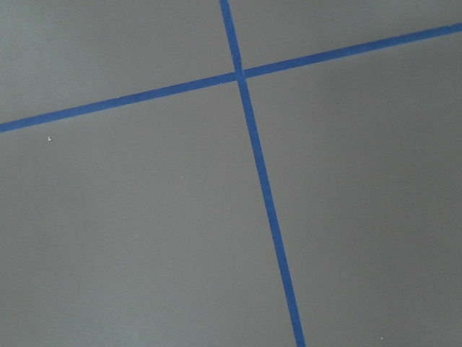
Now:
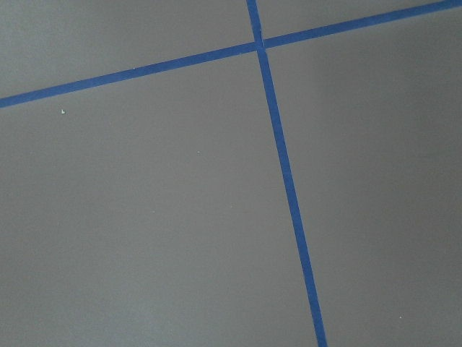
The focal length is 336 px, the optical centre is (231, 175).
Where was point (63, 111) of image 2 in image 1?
[49, 138]
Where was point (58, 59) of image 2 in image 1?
[45, 89]
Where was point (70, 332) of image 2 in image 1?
out of view
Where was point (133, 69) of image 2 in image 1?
[118, 98]
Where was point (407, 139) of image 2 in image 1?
[385, 165]
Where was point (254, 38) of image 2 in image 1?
[234, 69]
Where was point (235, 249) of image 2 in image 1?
[217, 273]
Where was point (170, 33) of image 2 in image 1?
[153, 63]
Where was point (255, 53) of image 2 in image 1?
[235, 82]
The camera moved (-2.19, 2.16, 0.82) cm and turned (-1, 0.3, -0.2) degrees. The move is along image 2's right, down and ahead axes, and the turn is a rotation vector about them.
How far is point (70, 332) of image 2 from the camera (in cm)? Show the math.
Same point in image 1: out of view, so can't triangulate
Estimated depth ≈ 36.9 cm
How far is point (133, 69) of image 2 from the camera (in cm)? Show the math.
Same point in image 1: (118, 98)
Lens distortion: small
With the camera's turn undone = (118, 98) rotated by (1, -0.3, 0.2) degrees = (116, 91)
Parallax in y = 91 - 69 = 22 px
Pixels from centre = 91 - 175 = -84 px
Depth = (focal length * move down - pixels from centre * move ahead) / parallax = (336 * 2.16 - (-84) * 0.82) / 22 = (725.76 - (-68.88)) / 22 = 794.64 / 22 = 36.1 cm
